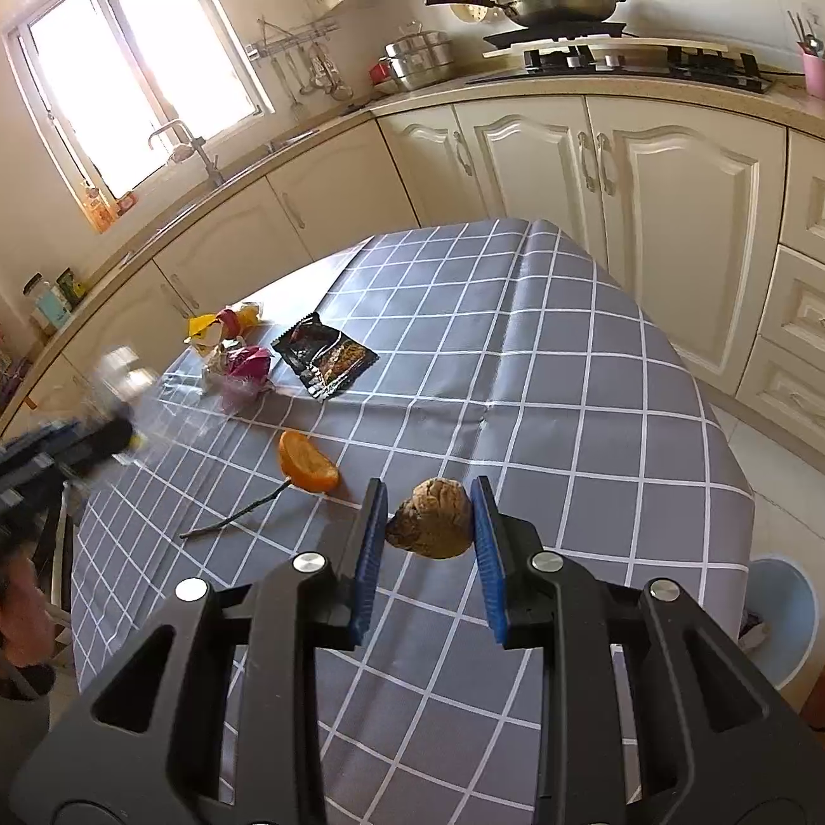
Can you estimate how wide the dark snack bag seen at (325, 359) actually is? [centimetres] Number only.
5.0

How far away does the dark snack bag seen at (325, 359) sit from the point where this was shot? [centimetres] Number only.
29.6

